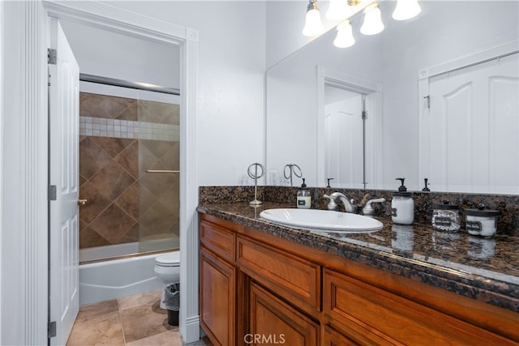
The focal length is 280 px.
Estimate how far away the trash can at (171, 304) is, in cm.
194.1
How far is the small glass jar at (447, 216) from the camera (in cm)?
90.1
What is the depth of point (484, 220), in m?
0.804
